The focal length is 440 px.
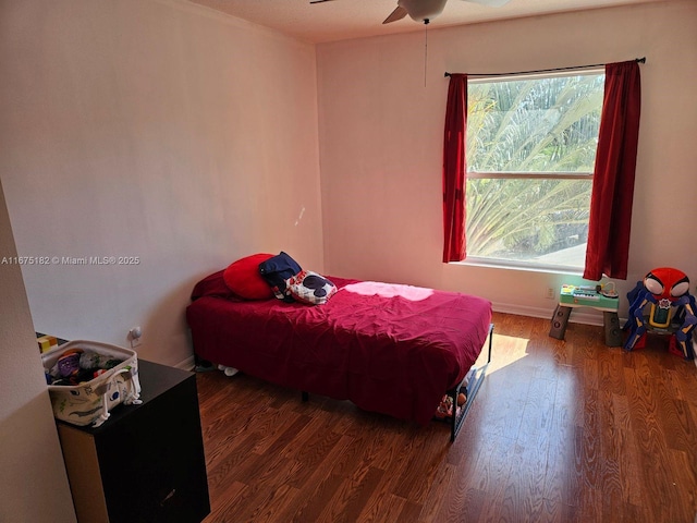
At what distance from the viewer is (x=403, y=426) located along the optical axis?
2.52 m

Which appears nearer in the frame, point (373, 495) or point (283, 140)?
point (373, 495)

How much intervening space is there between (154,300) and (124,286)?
9.8 inches

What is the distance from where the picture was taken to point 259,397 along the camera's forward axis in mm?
2854

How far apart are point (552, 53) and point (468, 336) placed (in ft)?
8.17

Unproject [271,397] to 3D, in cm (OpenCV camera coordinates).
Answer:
(-50, 88, 285)

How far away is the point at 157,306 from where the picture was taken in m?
2.92

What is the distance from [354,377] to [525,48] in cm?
300

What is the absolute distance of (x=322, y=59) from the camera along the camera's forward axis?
4.35 m

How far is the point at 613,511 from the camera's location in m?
1.90

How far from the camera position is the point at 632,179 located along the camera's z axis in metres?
3.39

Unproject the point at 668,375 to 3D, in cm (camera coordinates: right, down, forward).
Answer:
(217, 77, 299)

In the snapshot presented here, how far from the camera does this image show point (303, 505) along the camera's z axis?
198 cm

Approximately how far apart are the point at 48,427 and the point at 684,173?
417 centimetres

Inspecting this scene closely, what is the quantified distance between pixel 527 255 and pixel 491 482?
98.0 inches

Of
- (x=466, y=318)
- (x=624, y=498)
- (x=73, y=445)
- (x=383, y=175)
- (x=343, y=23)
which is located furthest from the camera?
(x=383, y=175)

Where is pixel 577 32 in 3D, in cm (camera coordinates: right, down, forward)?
(178, -178, 342)

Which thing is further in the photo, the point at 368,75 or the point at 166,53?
the point at 368,75

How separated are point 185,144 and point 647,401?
339 centimetres

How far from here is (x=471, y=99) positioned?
13.0 feet

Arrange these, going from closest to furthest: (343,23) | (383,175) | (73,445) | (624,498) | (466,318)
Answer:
(73,445) < (624,498) < (466,318) < (343,23) < (383,175)

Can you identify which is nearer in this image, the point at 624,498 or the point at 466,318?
the point at 624,498

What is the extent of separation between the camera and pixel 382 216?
14.7 ft
